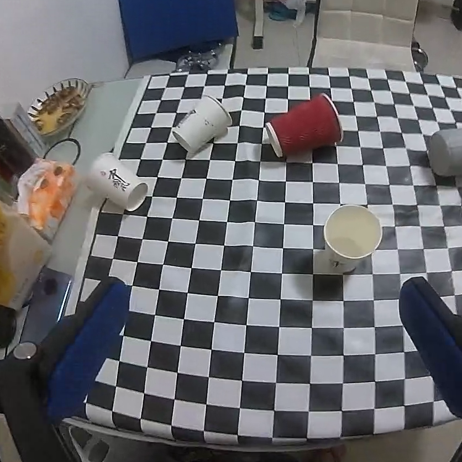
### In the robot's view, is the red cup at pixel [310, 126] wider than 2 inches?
yes

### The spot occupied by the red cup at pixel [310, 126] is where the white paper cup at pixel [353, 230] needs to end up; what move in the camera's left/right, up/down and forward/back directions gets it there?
left: 1.6 inches, up: 6.1 inches and forward: 4.6 inches

